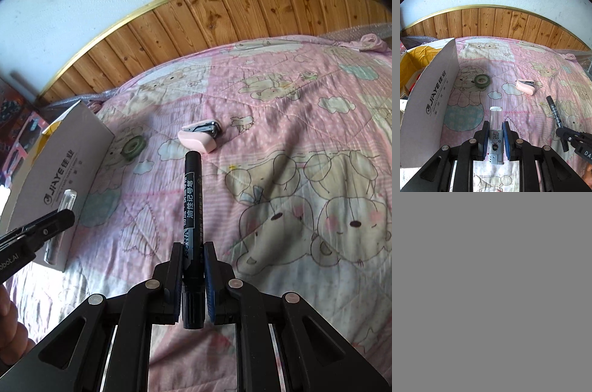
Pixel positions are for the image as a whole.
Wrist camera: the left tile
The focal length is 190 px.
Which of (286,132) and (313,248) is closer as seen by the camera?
(313,248)

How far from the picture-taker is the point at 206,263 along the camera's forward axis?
0.10 m

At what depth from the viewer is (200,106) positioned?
0.977 feet

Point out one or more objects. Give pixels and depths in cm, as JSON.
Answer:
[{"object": "black marker", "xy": [192, 196], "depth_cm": 13.2}, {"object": "box", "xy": [63, 181], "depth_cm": 25.8}, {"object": "tape roll", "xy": [133, 146], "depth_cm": 31.4}, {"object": "stapler", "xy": [199, 140], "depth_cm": 22.3}]

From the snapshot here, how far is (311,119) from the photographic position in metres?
0.20

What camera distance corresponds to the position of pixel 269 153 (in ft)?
0.65

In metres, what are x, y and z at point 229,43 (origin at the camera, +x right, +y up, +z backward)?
(0.099, 0.435, -0.390)

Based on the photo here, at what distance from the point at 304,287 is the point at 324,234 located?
1.96 inches

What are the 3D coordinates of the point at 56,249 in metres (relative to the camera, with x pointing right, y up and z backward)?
(-0.137, -0.053, -0.140)

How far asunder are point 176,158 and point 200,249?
168 mm

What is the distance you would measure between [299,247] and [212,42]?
0.55 metres

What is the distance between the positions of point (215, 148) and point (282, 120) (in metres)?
0.10

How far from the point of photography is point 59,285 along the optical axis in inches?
9.09

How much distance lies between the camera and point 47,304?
0.22 metres

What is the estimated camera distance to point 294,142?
0.626ft

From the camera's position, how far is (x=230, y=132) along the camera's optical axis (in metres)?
0.24

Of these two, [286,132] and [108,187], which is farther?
[108,187]
